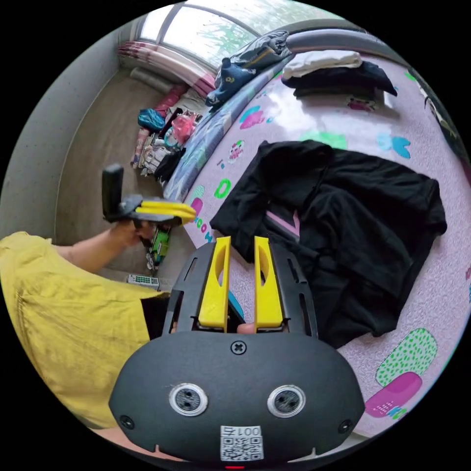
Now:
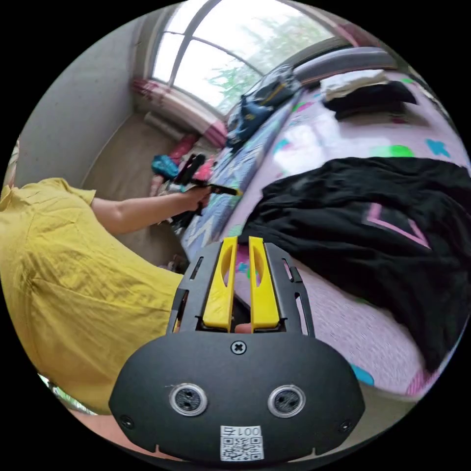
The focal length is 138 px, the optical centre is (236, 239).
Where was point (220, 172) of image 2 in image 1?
[199, 130]
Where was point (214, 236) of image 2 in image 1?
[183, 193]
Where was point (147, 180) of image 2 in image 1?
[134, 133]
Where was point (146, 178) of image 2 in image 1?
[133, 132]
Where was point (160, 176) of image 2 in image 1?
[146, 130]
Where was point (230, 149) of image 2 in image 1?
[210, 108]
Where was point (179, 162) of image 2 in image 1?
[166, 114]
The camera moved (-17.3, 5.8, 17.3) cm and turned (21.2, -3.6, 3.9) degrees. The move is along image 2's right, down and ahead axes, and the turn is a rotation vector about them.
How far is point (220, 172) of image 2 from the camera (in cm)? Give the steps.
In image 1: (199, 130)
Lens distortion: too large to triangulate
Depth by eye ≈ 112.9 cm
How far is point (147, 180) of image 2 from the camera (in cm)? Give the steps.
In image 1: (134, 133)
Lens distortion: too large to triangulate
Depth by eye ≈ 223.8 cm
